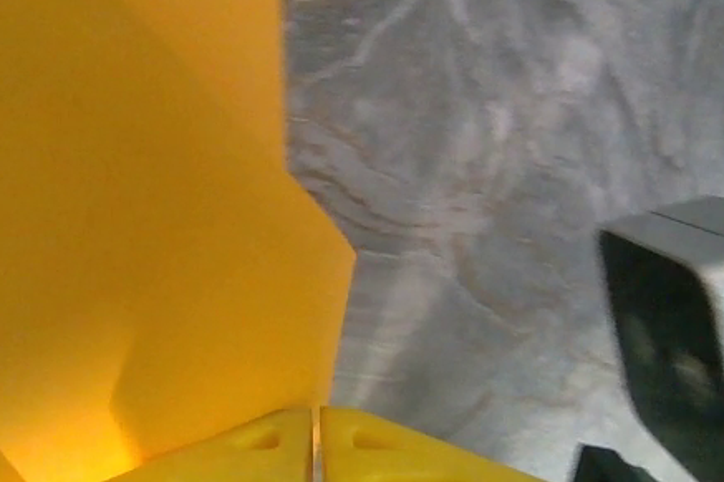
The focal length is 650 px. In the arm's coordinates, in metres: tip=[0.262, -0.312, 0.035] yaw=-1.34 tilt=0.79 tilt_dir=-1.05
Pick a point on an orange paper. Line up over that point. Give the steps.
Orange paper: at (15, 131)
Going straight down, the gripper lands at: (251, 405)
Offset right in the image ≈ -0.031 m
Offset up in the image ≈ 0.046 m
Image right, in the arm's axes = (cos(yaw), sin(yaw)) = (cos(-1.34), sin(-1.34)) = (0.229, -0.973)
Image up, in the arm's axes = (-sin(yaw), cos(yaw)) = (0.973, 0.229)
Move = offset right * image right + offset up * image up = -0.031 * (0.229, -0.973) + 0.046 * (0.973, 0.229) = (0.038, 0.041) m
New position = tip + move = (0.262, -0.312) + (0.038, 0.041) = (0.300, -0.271) m
Length of the move = sqrt(0.038^2 + 0.041^2) = 0.056 m
Lined up before moving (within 0.02 m)? 0.056 >= 0.02, so no
